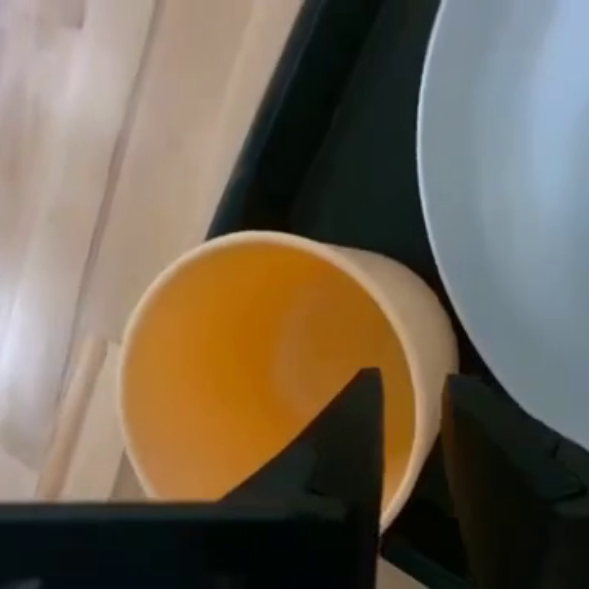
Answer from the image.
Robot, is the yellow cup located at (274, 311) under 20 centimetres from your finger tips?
yes
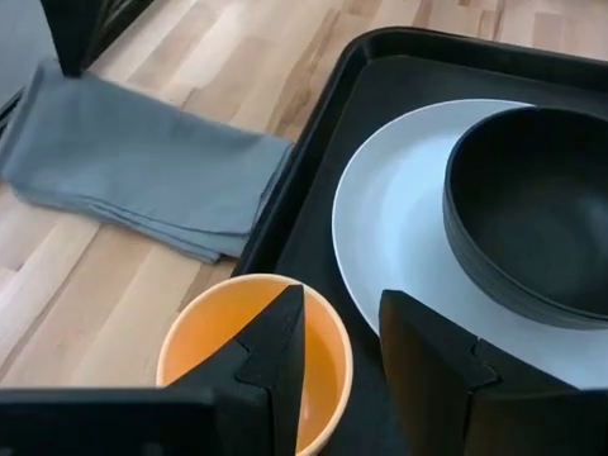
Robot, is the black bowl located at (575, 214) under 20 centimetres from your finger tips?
no
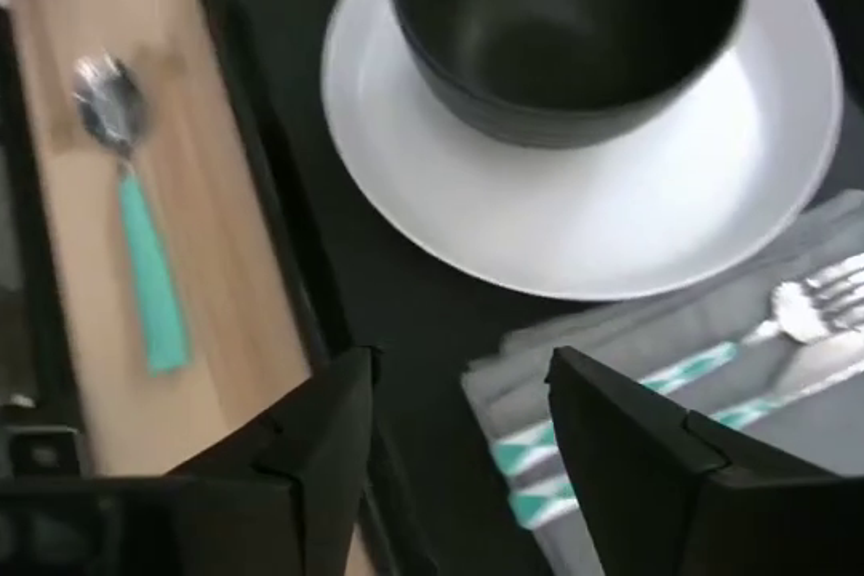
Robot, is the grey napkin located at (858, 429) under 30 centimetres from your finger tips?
yes
